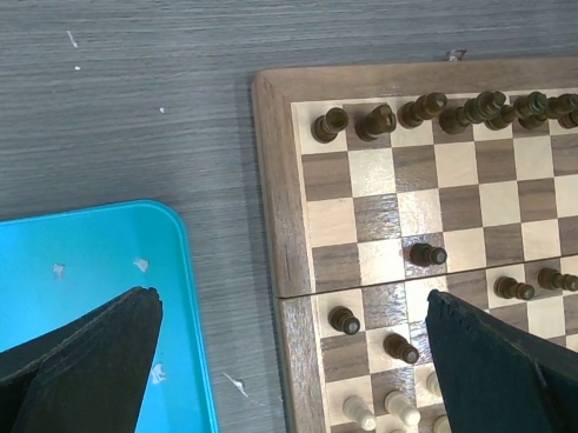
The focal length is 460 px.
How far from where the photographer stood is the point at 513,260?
319 mm

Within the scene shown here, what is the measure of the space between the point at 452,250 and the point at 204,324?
0.572ft

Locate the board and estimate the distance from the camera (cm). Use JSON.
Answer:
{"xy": [278, 170], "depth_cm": 29.0}

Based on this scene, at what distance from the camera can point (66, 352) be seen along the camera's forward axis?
0.090m

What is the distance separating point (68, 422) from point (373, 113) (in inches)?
9.15

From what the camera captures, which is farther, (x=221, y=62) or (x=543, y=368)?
(x=221, y=62)

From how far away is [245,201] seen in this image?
31.1cm

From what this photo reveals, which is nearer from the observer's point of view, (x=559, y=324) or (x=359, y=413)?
(x=359, y=413)

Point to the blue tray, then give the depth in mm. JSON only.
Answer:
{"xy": [54, 311], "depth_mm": 285}

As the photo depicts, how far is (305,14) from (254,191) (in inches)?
4.94

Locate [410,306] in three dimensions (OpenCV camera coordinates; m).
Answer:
(0.081, 0.060, 0.304)

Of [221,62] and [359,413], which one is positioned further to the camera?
[221,62]

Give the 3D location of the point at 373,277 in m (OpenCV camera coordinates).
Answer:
(0.055, 0.040, 0.299)

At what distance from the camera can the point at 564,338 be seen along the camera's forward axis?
0.326m

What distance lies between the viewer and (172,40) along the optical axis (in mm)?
305

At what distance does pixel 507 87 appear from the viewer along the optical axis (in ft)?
1.053

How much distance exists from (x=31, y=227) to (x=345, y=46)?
0.775ft

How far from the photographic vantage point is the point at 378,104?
303 millimetres

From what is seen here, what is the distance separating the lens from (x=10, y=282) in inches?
11.03
